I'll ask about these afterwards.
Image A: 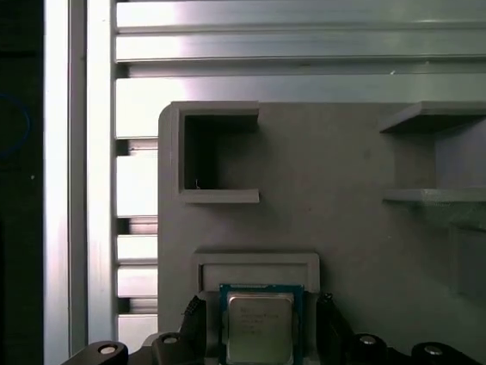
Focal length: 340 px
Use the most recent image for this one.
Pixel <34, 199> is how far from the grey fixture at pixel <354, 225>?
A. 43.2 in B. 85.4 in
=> A
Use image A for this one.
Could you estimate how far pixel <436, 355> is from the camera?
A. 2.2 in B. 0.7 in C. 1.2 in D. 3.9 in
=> D
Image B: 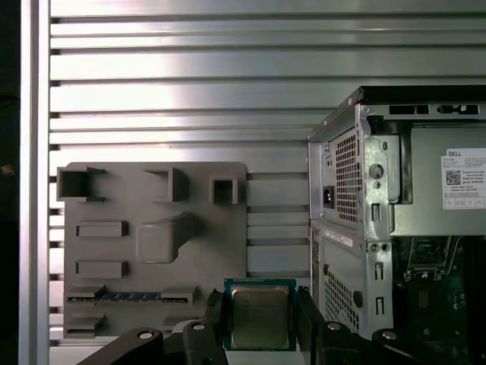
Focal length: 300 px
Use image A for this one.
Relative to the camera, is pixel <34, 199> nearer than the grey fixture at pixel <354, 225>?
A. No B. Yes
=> A
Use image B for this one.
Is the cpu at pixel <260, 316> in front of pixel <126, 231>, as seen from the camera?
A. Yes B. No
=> A
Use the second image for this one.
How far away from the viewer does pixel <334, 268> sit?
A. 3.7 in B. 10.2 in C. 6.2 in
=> B
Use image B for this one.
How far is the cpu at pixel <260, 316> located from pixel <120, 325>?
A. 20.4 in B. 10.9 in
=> B
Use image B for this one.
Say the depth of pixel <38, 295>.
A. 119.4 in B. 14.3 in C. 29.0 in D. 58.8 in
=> B
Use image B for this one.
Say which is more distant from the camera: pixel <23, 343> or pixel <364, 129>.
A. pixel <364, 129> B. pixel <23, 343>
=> B
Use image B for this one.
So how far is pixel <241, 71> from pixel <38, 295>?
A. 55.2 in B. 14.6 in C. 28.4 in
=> B
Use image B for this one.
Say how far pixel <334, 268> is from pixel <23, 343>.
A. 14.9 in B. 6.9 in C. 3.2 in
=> A
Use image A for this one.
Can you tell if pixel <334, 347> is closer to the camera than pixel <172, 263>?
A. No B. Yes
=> B
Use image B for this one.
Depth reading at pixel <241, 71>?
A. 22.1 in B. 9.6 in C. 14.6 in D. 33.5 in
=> C
